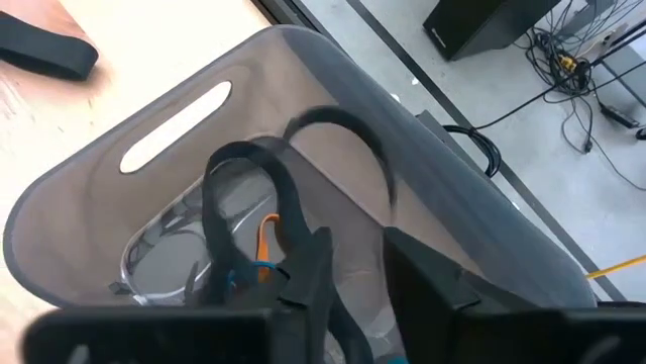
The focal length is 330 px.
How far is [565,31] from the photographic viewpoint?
6.313ft

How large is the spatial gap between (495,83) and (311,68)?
1831mm

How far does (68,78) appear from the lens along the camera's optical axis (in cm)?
18.0

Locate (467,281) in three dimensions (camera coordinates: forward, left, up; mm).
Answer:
(67, -30, -20)

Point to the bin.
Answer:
(182, 111)

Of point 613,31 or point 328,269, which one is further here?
point 613,31

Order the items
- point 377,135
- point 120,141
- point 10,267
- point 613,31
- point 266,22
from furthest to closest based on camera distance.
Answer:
point 613,31
point 266,22
point 377,135
point 120,141
point 10,267

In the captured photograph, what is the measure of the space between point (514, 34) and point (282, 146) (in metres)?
2.006

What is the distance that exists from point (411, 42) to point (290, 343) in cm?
174.3

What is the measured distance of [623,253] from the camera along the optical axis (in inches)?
60.90

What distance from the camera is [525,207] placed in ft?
4.741

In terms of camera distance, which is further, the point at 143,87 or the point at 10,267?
the point at 143,87

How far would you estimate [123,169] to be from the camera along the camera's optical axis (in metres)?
0.119

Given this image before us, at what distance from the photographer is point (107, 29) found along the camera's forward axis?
0.200 m

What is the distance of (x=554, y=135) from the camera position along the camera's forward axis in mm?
1696

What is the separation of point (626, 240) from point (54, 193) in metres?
2.182

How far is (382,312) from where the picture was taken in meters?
0.192

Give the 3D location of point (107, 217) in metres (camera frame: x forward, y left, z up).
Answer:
(0.128, 0.086, -0.013)

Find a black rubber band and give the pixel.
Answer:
[242, 187]
